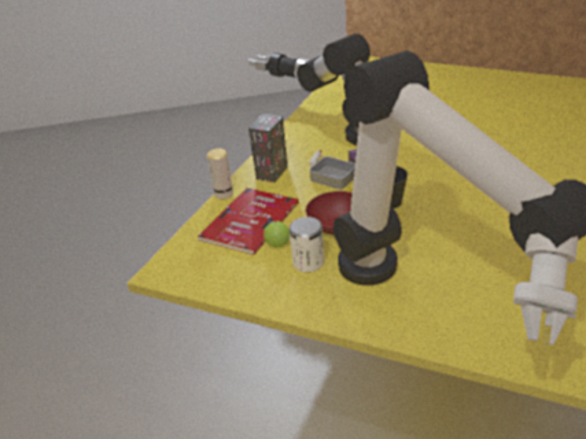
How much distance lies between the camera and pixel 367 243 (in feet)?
4.022

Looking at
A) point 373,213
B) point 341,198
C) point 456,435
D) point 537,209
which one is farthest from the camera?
point 456,435

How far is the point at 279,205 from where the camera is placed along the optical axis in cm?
156.2

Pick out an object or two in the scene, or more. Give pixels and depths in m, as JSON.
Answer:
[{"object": "book", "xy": [247, 220], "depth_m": 1.518}, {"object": "box", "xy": [268, 147], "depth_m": 1.613}, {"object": "can", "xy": [220, 173], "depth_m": 1.576}]

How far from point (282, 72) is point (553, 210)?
128.8 centimetres

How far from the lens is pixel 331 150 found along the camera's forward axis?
5.934 feet

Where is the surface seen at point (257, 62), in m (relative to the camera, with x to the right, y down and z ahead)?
(-0.122, -0.545, 2.037)

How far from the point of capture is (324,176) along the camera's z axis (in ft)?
5.337

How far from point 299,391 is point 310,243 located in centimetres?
77.4

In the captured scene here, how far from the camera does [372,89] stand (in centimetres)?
97.1

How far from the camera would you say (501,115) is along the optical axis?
1.912 metres

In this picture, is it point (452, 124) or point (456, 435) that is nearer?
point (452, 124)

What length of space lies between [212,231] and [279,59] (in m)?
0.785

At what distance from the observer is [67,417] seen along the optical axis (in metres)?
1.896

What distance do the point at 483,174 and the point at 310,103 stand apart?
1214 millimetres

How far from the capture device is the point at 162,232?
2.664 m

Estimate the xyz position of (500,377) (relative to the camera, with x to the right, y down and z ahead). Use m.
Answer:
(0.388, 0.297, 1.059)

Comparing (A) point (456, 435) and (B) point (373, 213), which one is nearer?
(B) point (373, 213)
